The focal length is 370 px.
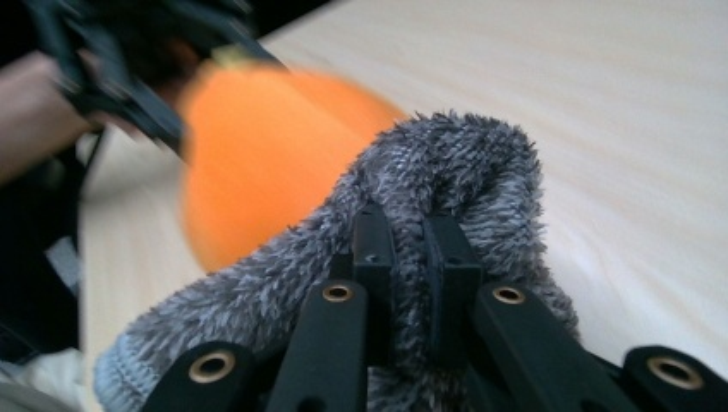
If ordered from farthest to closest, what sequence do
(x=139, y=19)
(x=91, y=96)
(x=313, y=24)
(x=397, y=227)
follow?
(x=313, y=24) > (x=139, y=19) > (x=91, y=96) > (x=397, y=227)

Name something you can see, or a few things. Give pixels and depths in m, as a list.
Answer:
- toy (266,155): 0.147 m
- sock (447,181): 0.094 m

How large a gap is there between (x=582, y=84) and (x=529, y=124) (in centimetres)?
5.8

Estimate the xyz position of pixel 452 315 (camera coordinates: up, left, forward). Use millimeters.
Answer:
(-21, -17, 73)

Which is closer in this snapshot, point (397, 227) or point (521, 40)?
point (397, 227)

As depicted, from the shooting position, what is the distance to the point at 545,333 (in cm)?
5.7

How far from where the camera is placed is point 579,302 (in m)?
0.164

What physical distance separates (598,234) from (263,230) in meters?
0.161

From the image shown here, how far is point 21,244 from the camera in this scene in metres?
0.381

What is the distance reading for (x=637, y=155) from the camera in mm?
212

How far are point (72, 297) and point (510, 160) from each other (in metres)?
0.505

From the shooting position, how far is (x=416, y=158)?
91 millimetres

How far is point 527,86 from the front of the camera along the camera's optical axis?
0.286 metres

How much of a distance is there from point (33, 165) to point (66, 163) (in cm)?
4.6

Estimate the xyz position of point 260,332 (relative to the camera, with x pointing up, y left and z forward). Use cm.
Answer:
(-2.7, 2.2, 7.8)

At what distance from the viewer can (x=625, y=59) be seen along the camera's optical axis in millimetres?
278

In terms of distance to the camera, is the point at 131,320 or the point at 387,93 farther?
the point at 387,93

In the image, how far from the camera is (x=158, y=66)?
221mm
